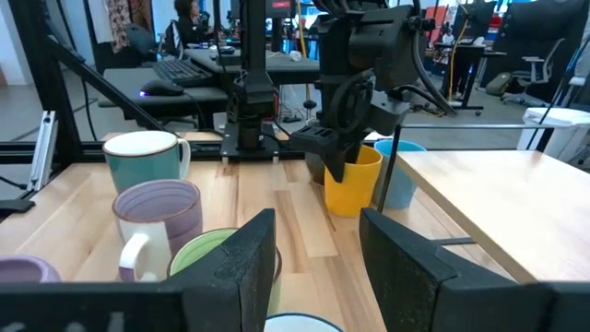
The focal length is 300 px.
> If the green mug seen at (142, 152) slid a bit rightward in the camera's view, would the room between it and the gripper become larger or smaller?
smaller
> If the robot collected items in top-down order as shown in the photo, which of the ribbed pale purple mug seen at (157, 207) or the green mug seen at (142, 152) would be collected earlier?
the green mug
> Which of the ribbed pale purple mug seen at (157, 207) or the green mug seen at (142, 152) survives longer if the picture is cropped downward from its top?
the ribbed pale purple mug
